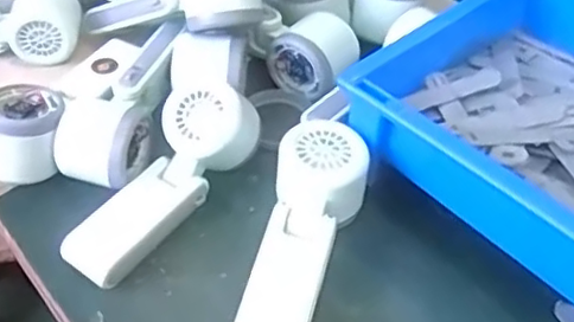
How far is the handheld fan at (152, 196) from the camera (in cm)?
48.2
